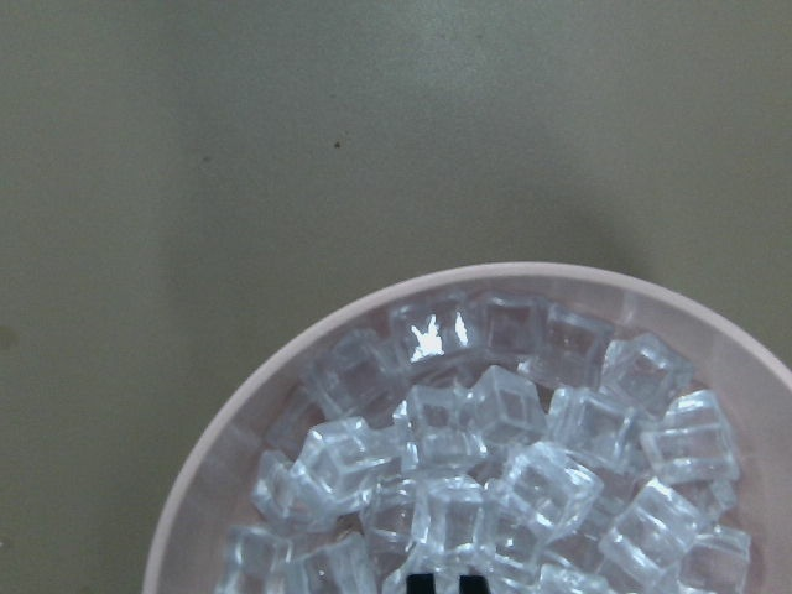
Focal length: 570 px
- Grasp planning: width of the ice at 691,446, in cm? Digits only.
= 2.9
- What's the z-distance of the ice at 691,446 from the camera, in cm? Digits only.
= 18.5
